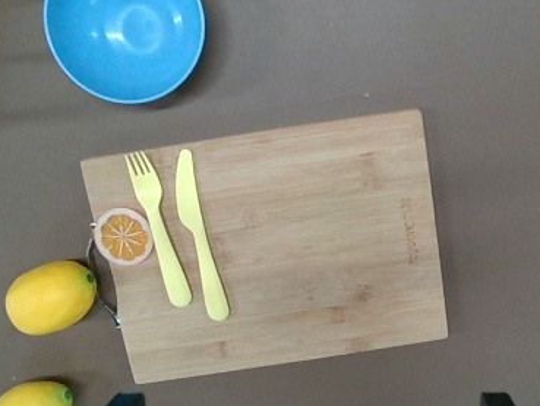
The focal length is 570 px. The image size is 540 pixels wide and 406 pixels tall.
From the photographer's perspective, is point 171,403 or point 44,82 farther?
point 171,403

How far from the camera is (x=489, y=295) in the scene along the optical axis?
1.858 feet

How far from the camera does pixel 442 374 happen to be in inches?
23.21

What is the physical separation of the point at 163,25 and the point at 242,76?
84 mm

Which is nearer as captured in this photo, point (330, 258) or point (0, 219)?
point (330, 258)

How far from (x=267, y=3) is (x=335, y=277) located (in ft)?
0.892

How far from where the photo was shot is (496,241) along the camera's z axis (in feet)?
1.817

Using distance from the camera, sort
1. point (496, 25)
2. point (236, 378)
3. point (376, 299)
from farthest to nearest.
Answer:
1. point (236, 378)
2. point (376, 299)
3. point (496, 25)

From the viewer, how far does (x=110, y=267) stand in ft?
1.960

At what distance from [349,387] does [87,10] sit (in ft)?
1.473

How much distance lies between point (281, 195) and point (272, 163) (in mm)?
32

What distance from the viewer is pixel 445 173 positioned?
1.789 feet

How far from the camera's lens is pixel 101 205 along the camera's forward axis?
57.5cm

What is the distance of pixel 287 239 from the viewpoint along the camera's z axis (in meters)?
0.563

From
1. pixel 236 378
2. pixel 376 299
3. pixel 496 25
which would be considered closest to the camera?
pixel 496 25

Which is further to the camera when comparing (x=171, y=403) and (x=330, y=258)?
(x=171, y=403)

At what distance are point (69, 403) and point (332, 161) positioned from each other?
1.193 feet

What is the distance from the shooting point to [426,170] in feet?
1.755

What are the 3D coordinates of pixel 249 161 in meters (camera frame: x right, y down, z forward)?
(-0.018, -0.039, 0.552)

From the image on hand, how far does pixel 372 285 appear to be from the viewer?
0.565 meters

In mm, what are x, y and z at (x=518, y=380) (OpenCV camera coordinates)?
(267, 191, 582)

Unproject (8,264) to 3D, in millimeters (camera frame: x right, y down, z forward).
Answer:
(-261, 62, 612)

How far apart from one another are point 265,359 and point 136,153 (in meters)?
0.244
